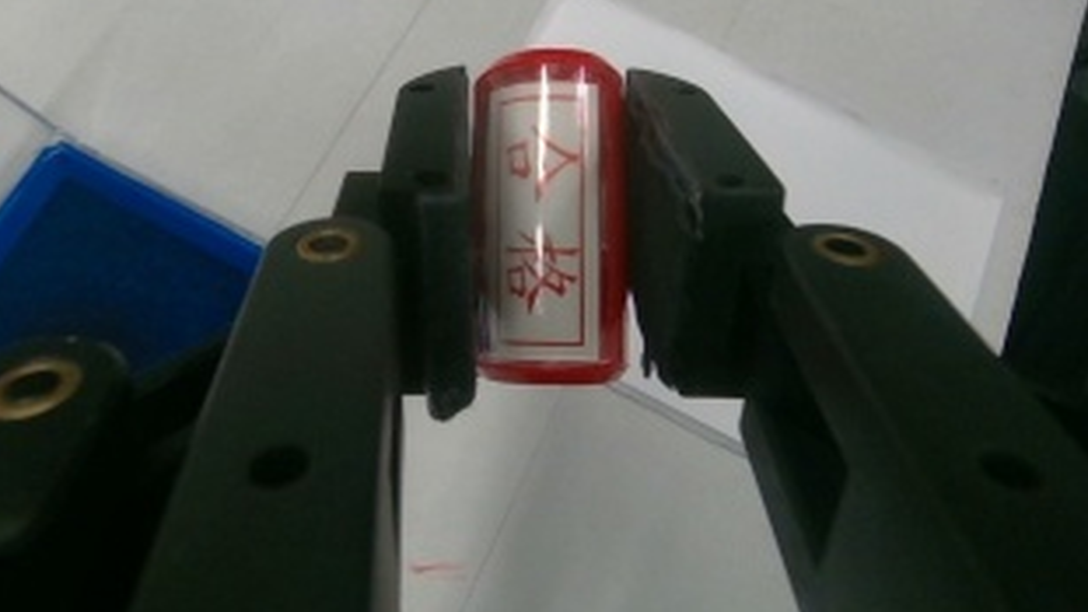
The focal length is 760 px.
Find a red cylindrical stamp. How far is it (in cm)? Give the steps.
Location: (547, 92)
Opposite edges: (549, 50), (549, 382)
Apparent span = 382 - 50 = 332 px
True span: about 4.6 cm
Distance = focal length * true span / apparent span = 760 * 4.6 / 332 = 10.5 cm
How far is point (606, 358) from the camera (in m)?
0.10
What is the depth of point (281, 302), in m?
0.07
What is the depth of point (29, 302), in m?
0.19
